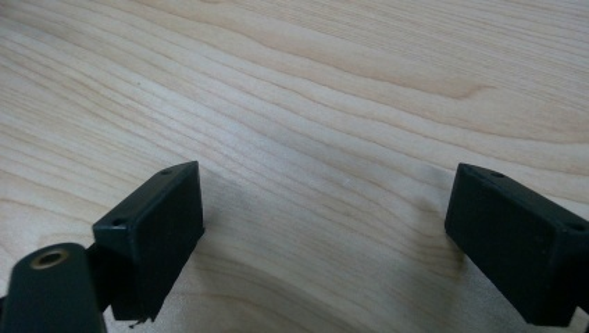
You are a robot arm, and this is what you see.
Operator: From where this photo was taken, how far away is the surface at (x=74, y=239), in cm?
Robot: approx. 10.0 centimeters
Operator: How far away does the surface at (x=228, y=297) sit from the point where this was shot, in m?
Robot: approx. 0.091 meters
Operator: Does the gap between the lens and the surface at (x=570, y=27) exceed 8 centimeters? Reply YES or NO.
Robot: YES
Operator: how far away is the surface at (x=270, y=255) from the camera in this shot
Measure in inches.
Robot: approx. 3.8 inches
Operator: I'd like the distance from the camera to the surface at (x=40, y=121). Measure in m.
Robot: approx. 0.121 meters
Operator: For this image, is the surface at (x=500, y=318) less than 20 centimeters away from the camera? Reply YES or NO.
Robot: YES
